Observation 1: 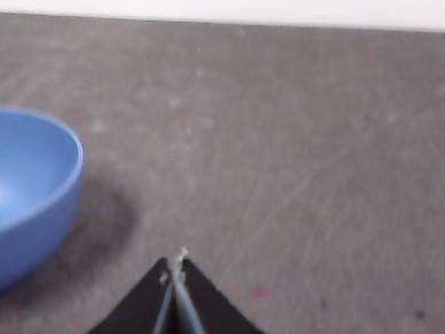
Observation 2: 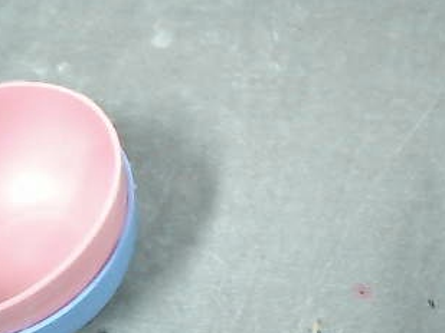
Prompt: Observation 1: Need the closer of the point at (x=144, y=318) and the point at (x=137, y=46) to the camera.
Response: The point at (x=144, y=318) is closer to the camera.

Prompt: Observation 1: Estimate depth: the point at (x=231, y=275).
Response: Its depth is about 32.4cm.

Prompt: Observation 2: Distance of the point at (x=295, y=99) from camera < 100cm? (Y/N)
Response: Y

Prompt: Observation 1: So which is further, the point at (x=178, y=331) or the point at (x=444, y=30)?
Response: The point at (x=444, y=30) is further.

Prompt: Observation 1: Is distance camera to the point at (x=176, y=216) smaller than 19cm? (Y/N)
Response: N

